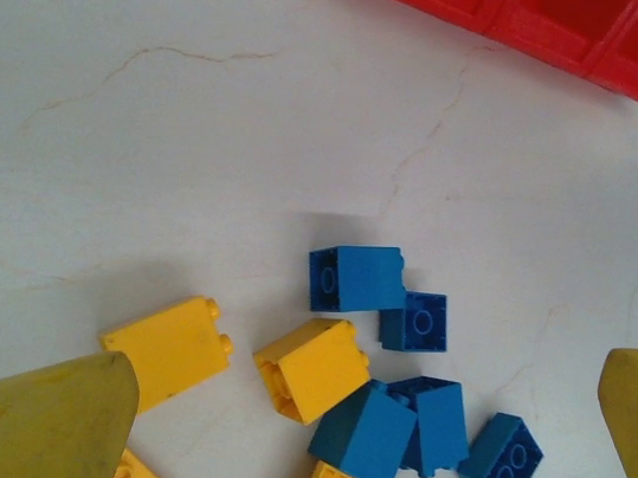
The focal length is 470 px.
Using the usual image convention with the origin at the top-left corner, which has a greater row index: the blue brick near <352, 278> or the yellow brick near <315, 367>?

the yellow brick

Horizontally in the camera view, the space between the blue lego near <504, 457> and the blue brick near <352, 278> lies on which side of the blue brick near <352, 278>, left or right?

right

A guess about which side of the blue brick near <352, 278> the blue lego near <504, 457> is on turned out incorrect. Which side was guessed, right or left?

left

